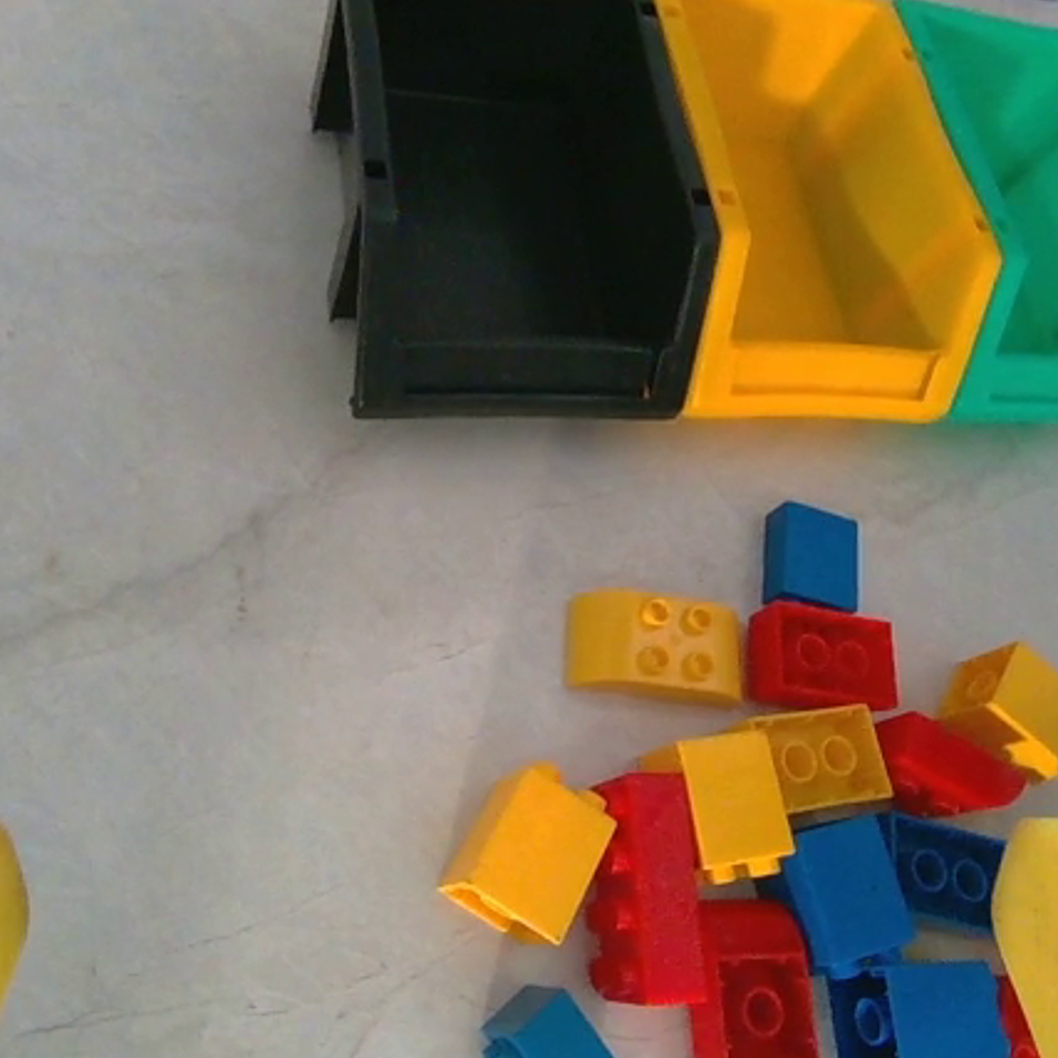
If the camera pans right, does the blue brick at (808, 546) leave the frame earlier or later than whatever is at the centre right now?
later
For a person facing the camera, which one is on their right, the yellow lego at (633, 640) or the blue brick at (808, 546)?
the yellow lego
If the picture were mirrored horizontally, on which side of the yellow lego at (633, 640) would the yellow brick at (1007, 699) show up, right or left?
left
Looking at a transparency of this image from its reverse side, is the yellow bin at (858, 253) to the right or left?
left
